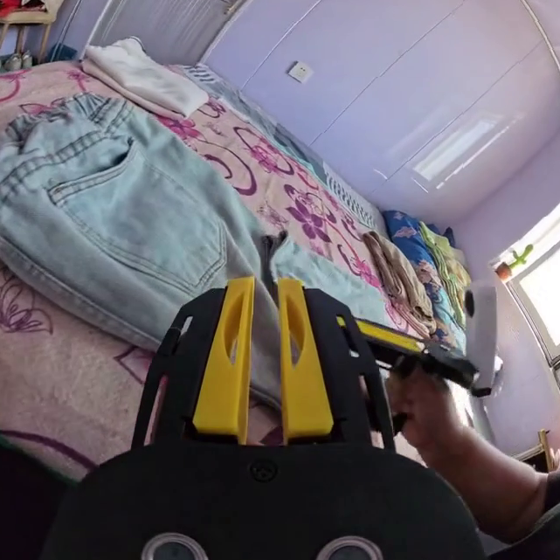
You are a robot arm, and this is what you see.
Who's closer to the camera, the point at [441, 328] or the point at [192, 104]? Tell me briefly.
I'd say the point at [192, 104].
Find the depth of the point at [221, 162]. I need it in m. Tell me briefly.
Roughly 0.67 metres from the viewpoint.
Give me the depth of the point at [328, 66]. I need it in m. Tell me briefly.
1.46 metres.
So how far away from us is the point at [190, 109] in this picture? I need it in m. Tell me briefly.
Around 0.62 metres.
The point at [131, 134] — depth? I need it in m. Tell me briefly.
Around 0.29 metres.
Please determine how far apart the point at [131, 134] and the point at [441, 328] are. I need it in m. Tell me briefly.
The distance is about 1.49 metres.
